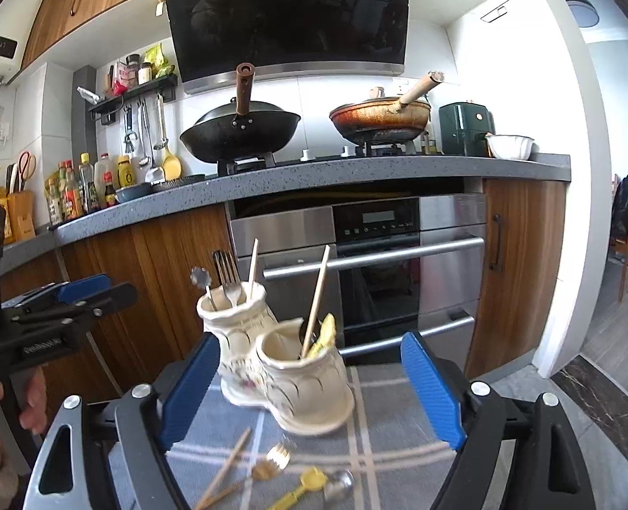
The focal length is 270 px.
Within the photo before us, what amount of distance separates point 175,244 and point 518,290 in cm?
93.4

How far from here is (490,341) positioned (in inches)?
27.29

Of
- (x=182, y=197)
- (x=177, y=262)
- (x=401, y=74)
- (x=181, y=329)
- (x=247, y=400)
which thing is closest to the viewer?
(x=247, y=400)

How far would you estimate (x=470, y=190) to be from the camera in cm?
61.1

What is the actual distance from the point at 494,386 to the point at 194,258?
1091 millimetres

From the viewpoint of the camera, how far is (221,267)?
1.682 feet

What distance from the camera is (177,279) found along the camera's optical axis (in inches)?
20.29

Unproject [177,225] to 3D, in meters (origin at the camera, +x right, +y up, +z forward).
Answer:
(-0.270, 0.061, 0.486)

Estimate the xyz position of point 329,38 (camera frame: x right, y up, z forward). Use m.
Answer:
(0.064, 0.816, 0.772)

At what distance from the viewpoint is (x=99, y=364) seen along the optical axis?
1.742 feet

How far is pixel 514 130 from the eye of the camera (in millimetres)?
763

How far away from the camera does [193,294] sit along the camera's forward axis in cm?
52.9

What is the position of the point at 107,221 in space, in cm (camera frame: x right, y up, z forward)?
(-42.1, 7.3, 43.1)

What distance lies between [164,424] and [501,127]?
1269 mm

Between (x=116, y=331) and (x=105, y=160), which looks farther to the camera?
(x=105, y=160)

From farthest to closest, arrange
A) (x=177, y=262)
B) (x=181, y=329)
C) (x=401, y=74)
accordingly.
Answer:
1. (x=401, y=74)
2. (x=181, y=329)
3. (x=177, y=262)

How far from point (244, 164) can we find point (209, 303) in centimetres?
54.3

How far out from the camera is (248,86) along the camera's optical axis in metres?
0.42

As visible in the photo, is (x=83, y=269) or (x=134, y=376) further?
(x=134, y=376)

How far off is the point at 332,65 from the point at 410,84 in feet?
1.21

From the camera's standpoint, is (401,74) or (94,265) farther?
(401,74)

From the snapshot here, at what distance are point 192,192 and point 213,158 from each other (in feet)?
0.92

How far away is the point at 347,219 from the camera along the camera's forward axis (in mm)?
531
